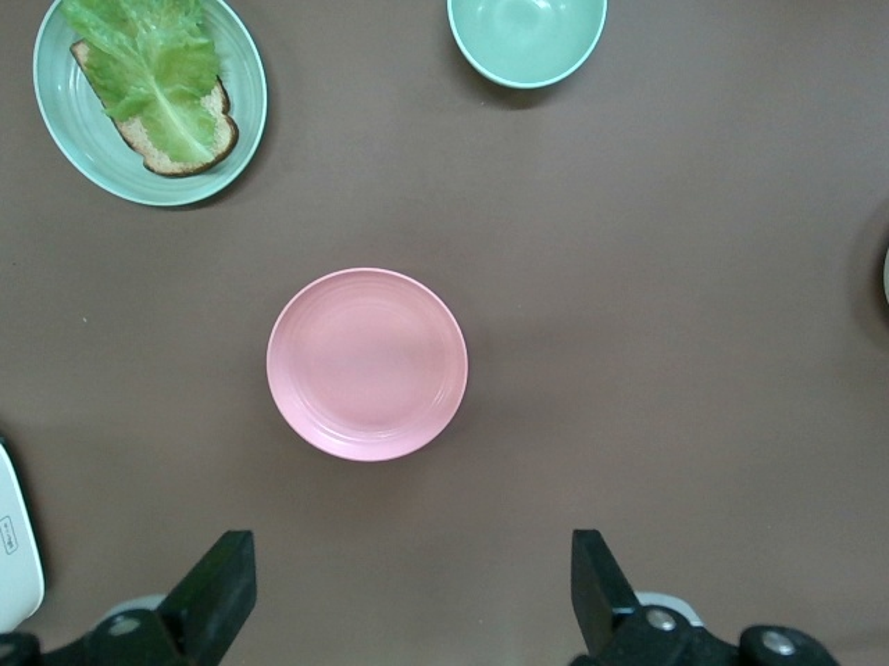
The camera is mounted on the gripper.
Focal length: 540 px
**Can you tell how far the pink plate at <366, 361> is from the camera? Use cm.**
55.6 cm

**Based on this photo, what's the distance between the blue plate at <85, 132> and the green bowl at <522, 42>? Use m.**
0.408 m

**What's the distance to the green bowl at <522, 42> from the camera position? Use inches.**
19.2 in

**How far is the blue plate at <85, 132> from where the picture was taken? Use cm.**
48.8 cm

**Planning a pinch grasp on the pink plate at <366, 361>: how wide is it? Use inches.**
7.7 in

